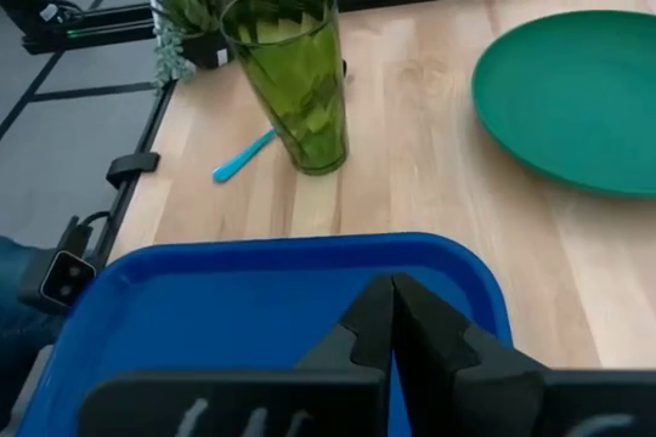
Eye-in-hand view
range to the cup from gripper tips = 0.228 meters
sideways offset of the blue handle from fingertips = Left 0.140 meters
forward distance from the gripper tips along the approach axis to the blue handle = 0.313 meters
